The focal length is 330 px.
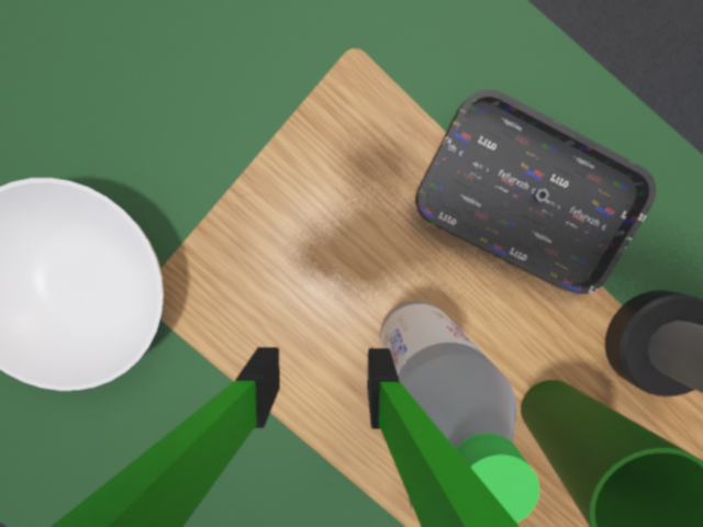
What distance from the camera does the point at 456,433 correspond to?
0.144m

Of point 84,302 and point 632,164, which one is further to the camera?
point 84,302

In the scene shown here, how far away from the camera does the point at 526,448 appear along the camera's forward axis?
1.021ft

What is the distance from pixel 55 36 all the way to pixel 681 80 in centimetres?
133.3

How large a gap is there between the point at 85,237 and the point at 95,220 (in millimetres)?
22

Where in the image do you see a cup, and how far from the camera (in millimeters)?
(603, 446), 210 millimeters

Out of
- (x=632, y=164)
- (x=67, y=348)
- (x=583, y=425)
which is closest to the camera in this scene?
(x=583, y=425)

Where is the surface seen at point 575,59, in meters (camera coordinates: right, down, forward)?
(0.181, -0.165, 0.269)

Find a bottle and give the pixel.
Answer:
(461,399)

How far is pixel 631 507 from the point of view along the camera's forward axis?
23.4 cm

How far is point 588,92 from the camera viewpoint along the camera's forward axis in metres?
0.272

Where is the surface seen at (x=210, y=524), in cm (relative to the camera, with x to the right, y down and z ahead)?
(-13.8, 25.5, 32.5)

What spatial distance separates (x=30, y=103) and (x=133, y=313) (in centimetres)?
19.3

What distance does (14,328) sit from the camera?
27.6cm

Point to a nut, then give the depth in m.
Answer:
[544, 194], 0.277 m

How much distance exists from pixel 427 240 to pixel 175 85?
0.811 ft

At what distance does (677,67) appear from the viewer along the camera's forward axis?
89.5 cm

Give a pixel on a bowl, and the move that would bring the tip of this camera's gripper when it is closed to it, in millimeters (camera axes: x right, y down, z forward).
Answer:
(73, 286), offset (-233, -23, 158)

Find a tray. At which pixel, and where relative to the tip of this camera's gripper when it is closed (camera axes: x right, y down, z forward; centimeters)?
(504, 182), offset (13.9, -11.0, 14.4)

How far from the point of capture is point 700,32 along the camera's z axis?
88.4 cm

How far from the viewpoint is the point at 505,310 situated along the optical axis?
295mm

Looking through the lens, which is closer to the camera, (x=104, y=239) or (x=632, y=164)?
(x=632, y=164)
